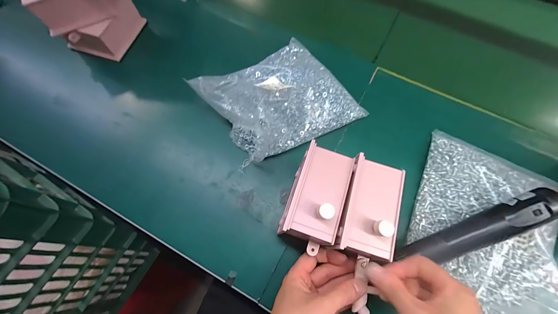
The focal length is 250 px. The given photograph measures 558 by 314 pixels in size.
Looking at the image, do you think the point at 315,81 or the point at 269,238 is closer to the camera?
the point at 269,238

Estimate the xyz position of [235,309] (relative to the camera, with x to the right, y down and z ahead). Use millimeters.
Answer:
(-83, 289, 472)

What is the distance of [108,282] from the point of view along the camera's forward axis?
1.575 feet

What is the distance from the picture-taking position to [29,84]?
58.0 centimetres

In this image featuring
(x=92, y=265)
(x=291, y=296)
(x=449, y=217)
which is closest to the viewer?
(x=291, y=296)

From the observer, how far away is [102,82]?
17.31 inches

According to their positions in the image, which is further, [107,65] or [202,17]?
[202,17]

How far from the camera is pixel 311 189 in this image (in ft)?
0.905

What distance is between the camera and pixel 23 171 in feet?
1.250

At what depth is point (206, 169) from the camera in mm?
394

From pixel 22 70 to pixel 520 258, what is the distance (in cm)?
94.5

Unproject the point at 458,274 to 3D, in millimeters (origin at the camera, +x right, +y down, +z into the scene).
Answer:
(230, 150, 318)

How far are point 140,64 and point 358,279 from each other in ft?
1.685

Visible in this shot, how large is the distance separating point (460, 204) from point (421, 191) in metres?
0.049

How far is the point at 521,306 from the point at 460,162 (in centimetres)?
19.1

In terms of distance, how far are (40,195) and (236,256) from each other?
25.7 centimetres

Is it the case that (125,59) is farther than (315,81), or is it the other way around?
(125,59)

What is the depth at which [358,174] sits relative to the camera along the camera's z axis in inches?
11.05

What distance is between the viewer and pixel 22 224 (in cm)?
27.6

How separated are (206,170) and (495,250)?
1.343 feet

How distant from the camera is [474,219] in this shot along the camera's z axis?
0.310 meters

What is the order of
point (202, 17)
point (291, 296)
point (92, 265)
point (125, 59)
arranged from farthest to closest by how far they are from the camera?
point (202, 17)
point (125, 59)
point (92, 265)
point (291, 296)

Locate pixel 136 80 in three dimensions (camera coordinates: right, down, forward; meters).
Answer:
(-0.266, -0.143, 0.463)
